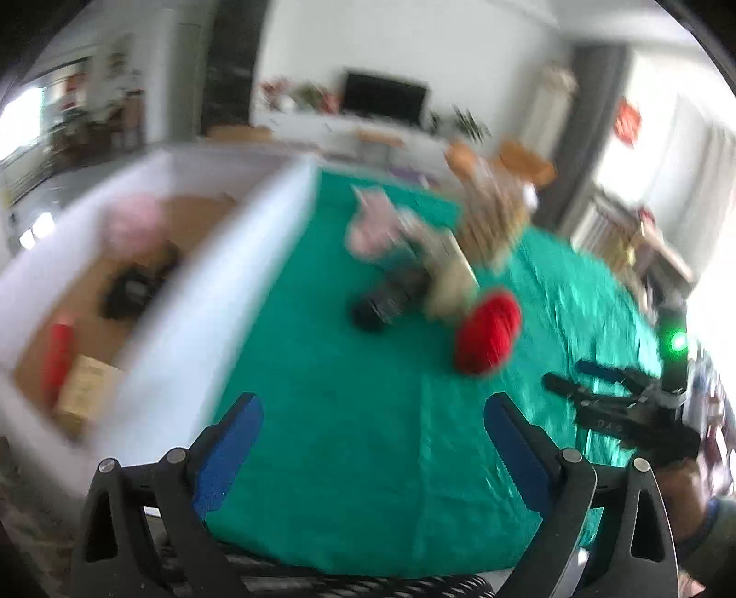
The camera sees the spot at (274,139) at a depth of 247 centimeters.
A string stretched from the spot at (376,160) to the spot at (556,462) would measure 295 centimeters.
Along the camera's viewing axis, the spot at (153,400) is 13 centimeters out.
